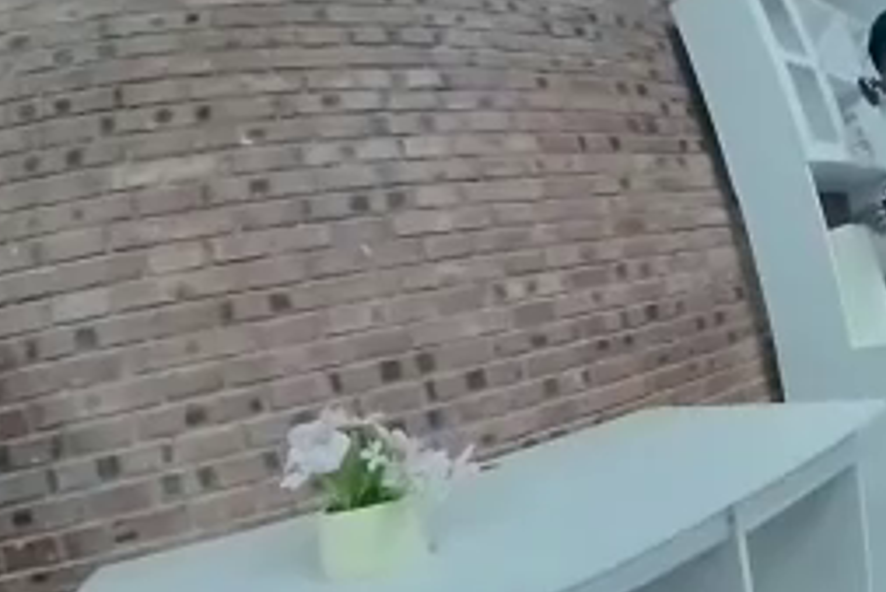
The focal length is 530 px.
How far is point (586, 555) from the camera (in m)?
0.488
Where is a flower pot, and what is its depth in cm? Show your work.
Pixel: (358, 544)
Opposite edges: (321, 550), (425, 531)
Span in pixels = √((425 - 321)² + (550 - 531)²) = 106 px
Physical span ≈ 11.5 cm
Depth = focal length × physical span / span in pixels = 530 × 11.5 / 106 = 57.5 cm
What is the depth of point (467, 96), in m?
1.166
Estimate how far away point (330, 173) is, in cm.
102.6
